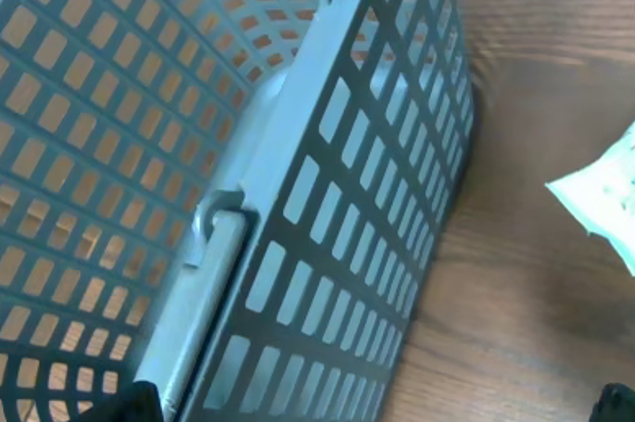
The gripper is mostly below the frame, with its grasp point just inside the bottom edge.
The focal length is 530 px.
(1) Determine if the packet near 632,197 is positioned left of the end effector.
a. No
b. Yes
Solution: a
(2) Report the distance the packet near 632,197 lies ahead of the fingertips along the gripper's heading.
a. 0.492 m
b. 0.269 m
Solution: b
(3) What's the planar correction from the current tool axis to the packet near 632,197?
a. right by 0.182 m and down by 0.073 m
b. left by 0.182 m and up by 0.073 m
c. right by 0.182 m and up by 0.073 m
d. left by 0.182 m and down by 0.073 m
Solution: a
